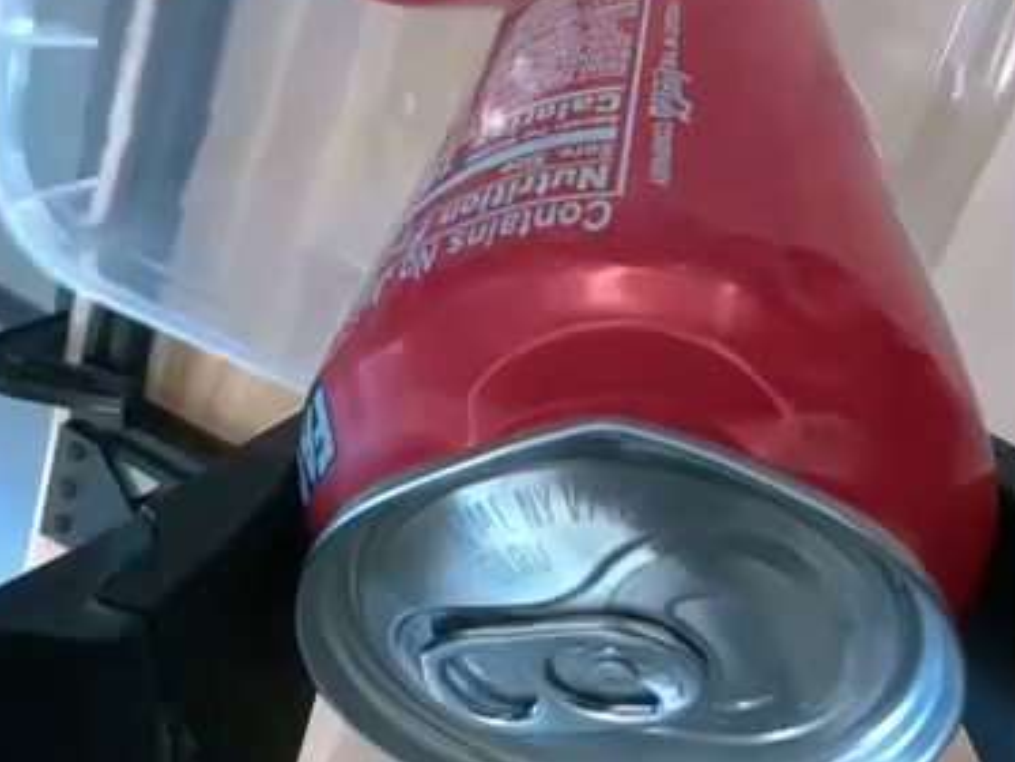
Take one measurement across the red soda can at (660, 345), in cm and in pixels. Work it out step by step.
True size ≈ 5.5 cm
Endpoints: (336, 345), (953, 345)
Size in pixels = 953 − 336 = 617 px
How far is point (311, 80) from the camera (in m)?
0.33
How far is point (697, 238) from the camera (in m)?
0.07
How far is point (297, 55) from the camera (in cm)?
33.2
